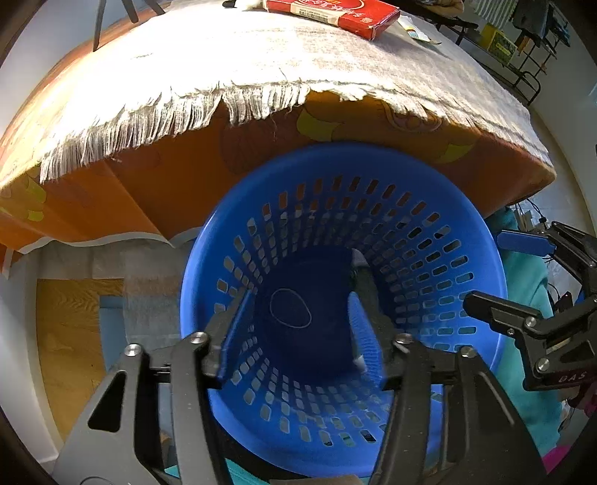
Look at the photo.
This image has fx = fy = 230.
Input: Between the spot at pixel [189, 186] and the blue perforated basket at [440, 209], what's the distance?
Output: approx 216mm
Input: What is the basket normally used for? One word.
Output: Storage
Input: What's the distance to the spot at pixel [203, 96] from the camera position?
Output: Maybe 105mm.
Input: How far is the spot at [290, 308] from where the picture was taken?
Output: 323mm from the camera.
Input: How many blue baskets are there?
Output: Just one
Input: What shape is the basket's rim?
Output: Round
Input: Which of the blue perforated basket at [440, 209] and the spot at pixel [131, 301] is the camera farther from?
Output: I think the spot at pixel [131, 301].
